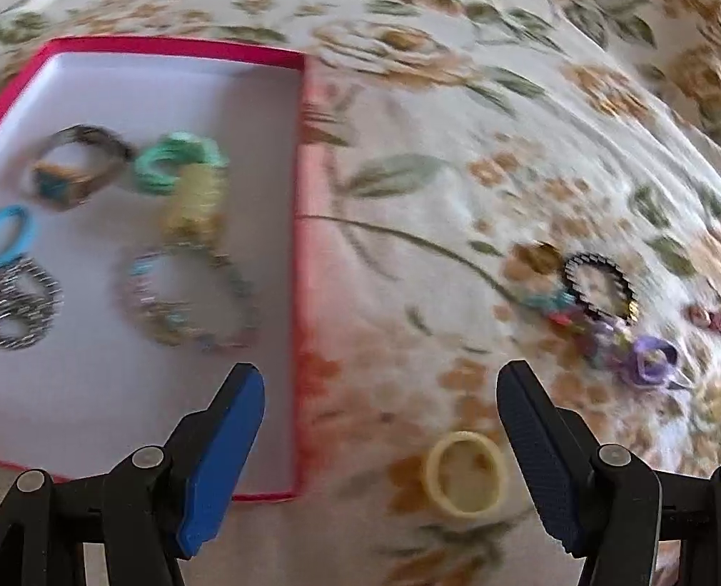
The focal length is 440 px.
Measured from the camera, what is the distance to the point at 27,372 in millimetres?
160

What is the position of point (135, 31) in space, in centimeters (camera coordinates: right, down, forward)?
(-20.4, -22.6, 30.4)

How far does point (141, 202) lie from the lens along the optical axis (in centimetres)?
22.2

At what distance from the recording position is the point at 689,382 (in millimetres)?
222

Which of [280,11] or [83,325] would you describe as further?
[280,11]

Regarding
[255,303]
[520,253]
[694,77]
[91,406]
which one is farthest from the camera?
[694,77]

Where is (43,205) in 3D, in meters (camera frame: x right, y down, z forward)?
(-0.184, -0.046, 0.203)

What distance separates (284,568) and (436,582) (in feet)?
0.204

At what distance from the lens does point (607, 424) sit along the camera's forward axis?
0.655 ft

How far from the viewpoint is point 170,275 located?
0.674ft

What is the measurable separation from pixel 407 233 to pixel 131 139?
0.185 m

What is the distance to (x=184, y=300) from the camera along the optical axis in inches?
7.89

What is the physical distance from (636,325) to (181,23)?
0.433 meters

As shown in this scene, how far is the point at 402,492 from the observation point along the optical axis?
174mm

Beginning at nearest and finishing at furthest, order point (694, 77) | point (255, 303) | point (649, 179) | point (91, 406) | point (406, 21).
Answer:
1. point (91, 406)
2. point (255, 303)
3. point (649, 179)
4. point (406, 21)
5. point (694, 77)

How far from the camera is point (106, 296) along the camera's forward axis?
7.54 inches

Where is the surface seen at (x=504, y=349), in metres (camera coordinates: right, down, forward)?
(0.074, 0.030, 0.219)

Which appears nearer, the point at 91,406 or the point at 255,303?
the point at 91,406

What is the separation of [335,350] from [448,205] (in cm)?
12.4

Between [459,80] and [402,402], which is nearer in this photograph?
[402,402]

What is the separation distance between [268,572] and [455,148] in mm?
281

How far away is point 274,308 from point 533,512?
0.155 m

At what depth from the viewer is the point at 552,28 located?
474mm
